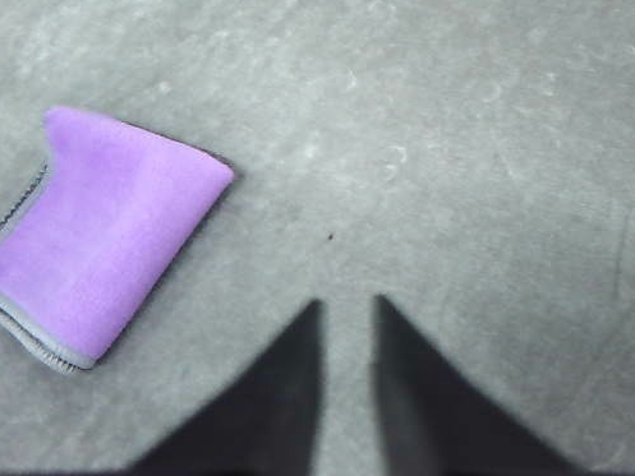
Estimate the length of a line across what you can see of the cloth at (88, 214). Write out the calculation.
Real size: about 12.6 cm
Endpoints: (5, 329), (150, 131)
Size in pixels = sqrt((150 - 5)^2 + (329 - 131)^2) = 245 px
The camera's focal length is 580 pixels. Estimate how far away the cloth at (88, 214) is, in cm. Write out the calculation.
Distance = focal length * real size / size in pixels = 580 * 12.6 / 245 = 29.8 cm
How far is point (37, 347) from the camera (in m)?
0.292
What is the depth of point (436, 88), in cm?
32.5
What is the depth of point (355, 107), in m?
0.331
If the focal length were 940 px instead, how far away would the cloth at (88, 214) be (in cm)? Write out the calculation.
Distance = focal length * real size / size in pixels = 940 * 12.6 / 245 = 48.3 cm
